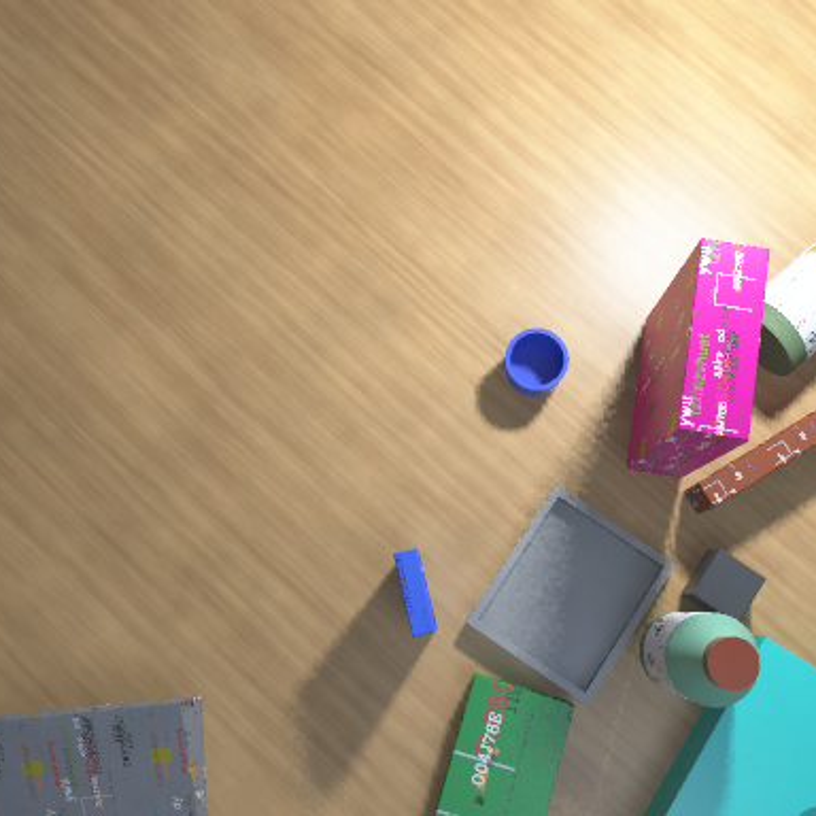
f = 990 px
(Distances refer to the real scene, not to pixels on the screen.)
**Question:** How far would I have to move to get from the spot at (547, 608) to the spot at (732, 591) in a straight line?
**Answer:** 5in.

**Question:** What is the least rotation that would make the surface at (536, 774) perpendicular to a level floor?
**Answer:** 90 deg.

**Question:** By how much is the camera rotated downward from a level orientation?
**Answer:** 79 deg.

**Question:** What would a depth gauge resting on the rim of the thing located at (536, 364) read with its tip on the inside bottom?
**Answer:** 1in.

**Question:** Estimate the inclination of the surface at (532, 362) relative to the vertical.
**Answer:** 90 deg.

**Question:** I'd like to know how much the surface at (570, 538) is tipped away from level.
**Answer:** 0 deg.

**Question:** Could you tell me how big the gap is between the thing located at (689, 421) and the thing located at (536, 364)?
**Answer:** 2in.

